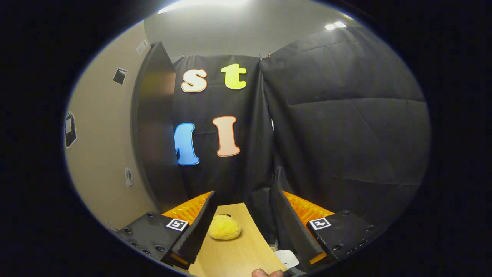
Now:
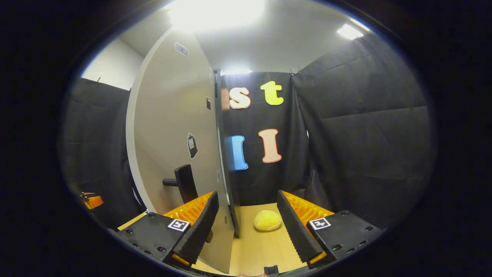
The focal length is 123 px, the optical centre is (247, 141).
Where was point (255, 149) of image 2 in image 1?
[209, 140]
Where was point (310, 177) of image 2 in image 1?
[275, 174]
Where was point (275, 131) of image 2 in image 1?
[233, 119]
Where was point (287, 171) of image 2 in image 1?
[248, 167]
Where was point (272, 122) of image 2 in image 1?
[231, 108]
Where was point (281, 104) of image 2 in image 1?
[242, 88]
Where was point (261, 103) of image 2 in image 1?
[219, 87]
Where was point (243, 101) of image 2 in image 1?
[198, 84]
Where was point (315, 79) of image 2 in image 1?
[286, 61]
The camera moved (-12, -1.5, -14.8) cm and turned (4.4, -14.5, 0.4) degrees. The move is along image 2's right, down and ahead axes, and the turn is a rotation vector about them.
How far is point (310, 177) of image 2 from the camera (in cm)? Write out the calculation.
Match in image 1: (275, 174)
Lens distortion: too large to triangulate
Depth ~ 88.0 cm
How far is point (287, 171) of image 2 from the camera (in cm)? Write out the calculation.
Match in image 1: (248, 167)
Lens distortion: too large to triangulate
Depth ~ 99.4 cm
